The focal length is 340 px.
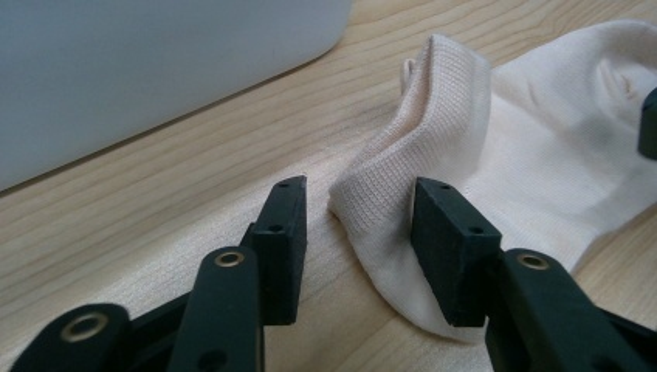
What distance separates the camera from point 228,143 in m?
0.13

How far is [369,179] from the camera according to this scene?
0.09 meters

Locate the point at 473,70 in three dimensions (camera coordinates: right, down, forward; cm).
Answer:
(4.2, -3.4, 9.7)

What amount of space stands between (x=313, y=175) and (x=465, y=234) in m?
0.07

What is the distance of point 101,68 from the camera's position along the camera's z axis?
0.10 metres

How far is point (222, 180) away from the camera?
0.12 meters

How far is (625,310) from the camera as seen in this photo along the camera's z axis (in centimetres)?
10.9

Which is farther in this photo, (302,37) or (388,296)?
(302,37)

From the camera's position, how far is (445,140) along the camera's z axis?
95 mm

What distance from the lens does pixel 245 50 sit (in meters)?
0.12

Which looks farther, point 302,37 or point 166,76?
point 302,37

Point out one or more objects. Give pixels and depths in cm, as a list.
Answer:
- pale cream sock [496, 146]: 12.8 cm

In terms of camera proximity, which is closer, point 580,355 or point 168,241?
point 580,355

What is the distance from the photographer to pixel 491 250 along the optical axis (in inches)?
2.67

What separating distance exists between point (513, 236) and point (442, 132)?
4.0cm

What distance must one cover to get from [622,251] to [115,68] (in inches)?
7.07

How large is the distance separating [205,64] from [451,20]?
14.4 centimetres

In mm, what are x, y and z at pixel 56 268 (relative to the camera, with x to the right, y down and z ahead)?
(-80, 24, 99)
